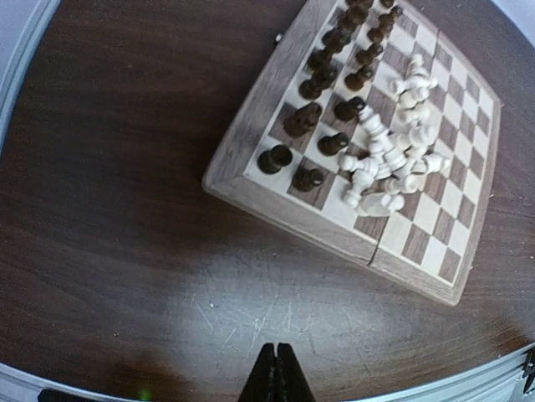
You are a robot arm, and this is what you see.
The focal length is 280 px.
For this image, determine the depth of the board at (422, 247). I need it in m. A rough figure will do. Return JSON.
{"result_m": 0.23}
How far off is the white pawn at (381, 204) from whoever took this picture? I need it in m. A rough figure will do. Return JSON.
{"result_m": 0.18}
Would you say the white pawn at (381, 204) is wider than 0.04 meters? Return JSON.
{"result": false}
